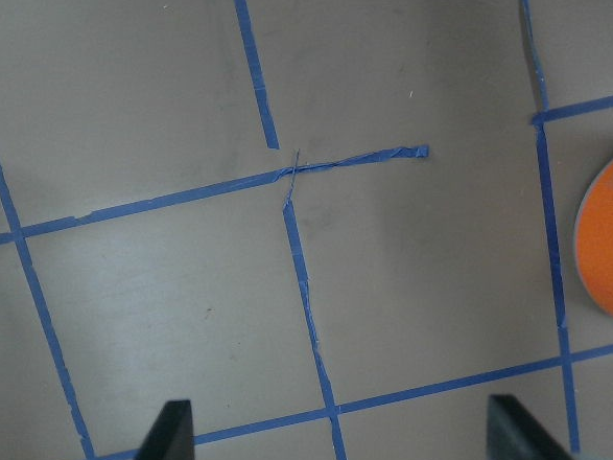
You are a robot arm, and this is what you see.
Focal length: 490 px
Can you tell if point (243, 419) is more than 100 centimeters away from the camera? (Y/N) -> N
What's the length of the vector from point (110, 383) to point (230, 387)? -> Roughly 11.4 centimeters
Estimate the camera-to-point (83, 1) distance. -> Roughly 40.1 centimeters
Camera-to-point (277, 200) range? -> Roughly 43.4 centimeters
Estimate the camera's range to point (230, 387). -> Roughly 46.2 centimeters
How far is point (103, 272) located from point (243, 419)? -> Roughly 19.3 centimeters
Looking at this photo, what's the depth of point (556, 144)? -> Roughly 43.6 centimeters
